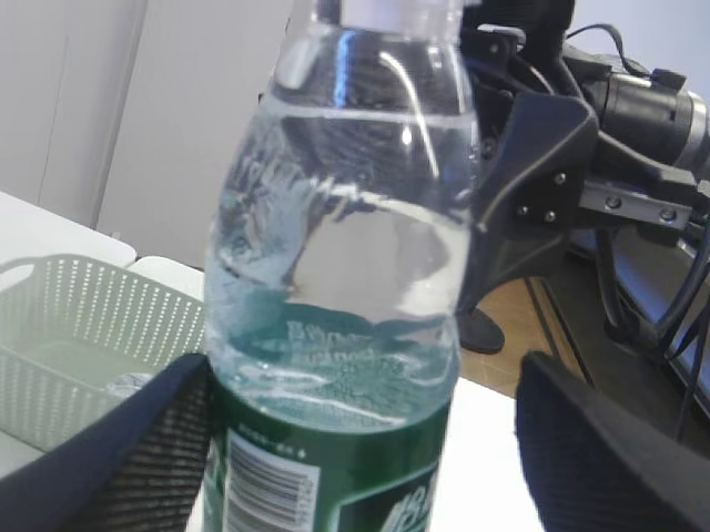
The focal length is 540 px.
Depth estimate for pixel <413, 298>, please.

0.10 meters

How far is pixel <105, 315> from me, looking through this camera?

0.56 meters

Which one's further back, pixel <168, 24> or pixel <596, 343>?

Pixel <596, 343>

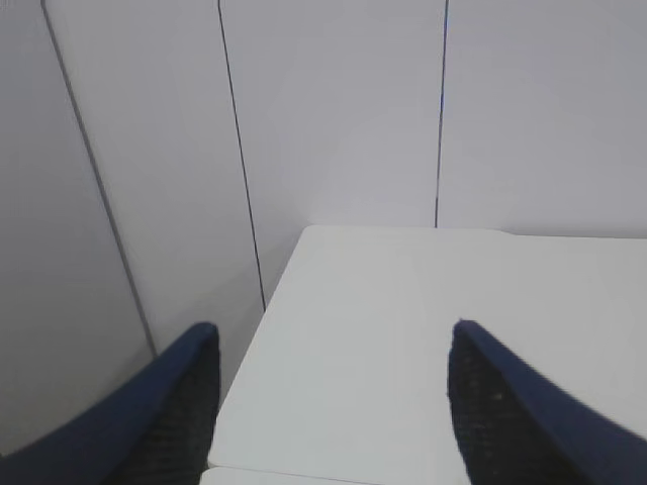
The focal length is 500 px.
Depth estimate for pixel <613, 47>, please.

0.84 meters

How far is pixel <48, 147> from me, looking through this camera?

0.99 meters

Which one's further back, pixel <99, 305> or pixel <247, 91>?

Pixel <99, 305>

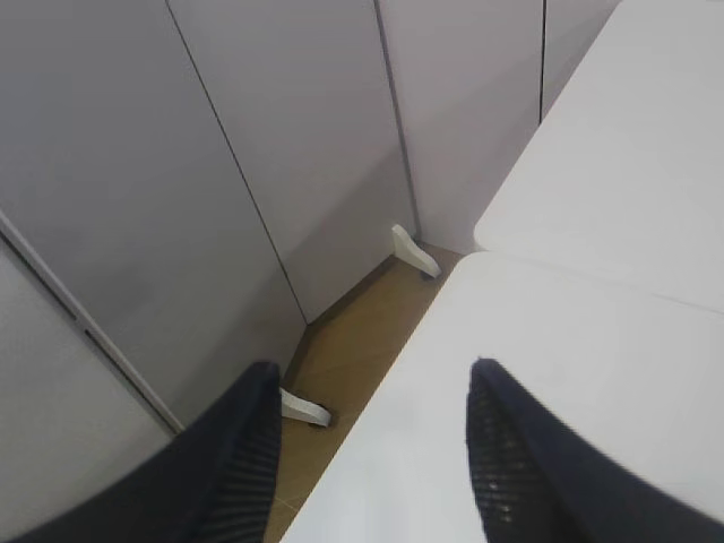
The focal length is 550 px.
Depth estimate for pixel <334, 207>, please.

1.21 meters

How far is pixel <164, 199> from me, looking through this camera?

0.85 meters

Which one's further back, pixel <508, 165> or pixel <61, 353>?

Pixel <508, 165>

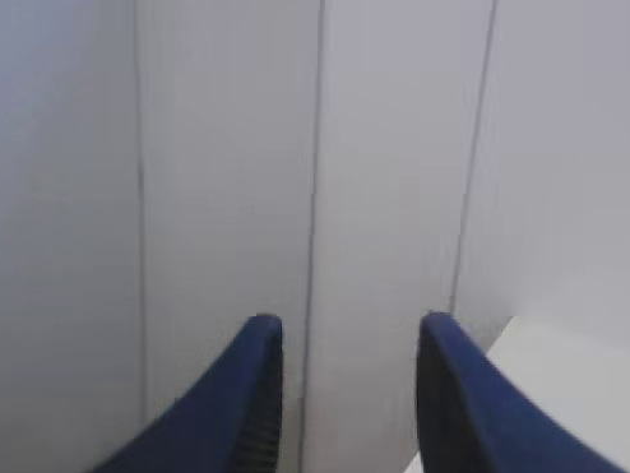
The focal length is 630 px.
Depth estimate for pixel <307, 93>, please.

1.02 meters

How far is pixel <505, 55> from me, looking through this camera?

0.86 meters

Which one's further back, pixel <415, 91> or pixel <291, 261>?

Pixel <291, 261>

